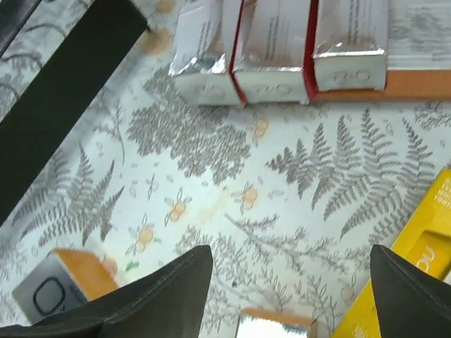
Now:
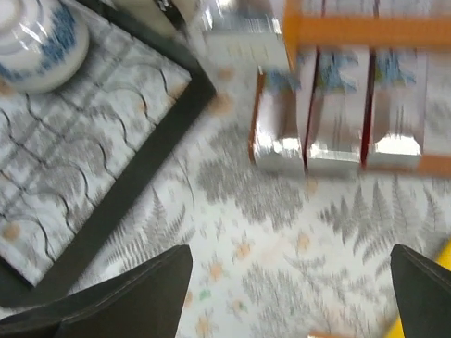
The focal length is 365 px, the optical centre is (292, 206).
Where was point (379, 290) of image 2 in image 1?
[345, 252]
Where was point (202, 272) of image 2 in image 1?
[129, 239]
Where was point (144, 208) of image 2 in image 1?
[68, 166]
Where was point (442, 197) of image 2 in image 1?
[427, 130]
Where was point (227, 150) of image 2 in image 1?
[164, 93]
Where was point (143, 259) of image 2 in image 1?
[64, 226]
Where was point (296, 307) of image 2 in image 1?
[240, 278]
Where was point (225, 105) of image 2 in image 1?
[164, 41]
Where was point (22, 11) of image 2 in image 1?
out of view
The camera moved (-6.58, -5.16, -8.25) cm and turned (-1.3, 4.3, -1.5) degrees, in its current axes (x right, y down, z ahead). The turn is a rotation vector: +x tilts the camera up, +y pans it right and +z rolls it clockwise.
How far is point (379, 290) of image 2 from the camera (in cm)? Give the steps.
Match in image 1: (345, 252)
Lens distortion: small
Without the rotation = (345, 252) rotated by (1.3, -4.3, 1.5) degrees = (316, 244)
Disparity in x = 316 - 379 = -63 px
Pixels from centre = 316 - 292 = 24 px
Depth = (focal length * move right - pixels from centre * move ahead) / disparity = (365 * (-6.58) - 24 * (-8.25)) / (-63) = (-2401.7 - (-198)) / (-63) = -2203.7 / (-63) = 35.0 cm
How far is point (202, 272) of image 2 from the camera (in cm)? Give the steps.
Match in image 1: (129, 239)
Lens distortion: small
Without the rotation = (129, 239) rotated by (1.3, -4.3, 1.5) degrees = (95, 227)
Disparity in x = 95 - 202 = -107 px
Pixels from centre = 95 - 292 = -197 px
Depth = (focal length * move right - pixels from centre * move ahead) / disparity = (365 * (-6.58) - (-197) * (-8.25)) / (-107) = (-2401.7 - 1625.25) / (-107) = -4026.95 / (-107) = 37.6 cm
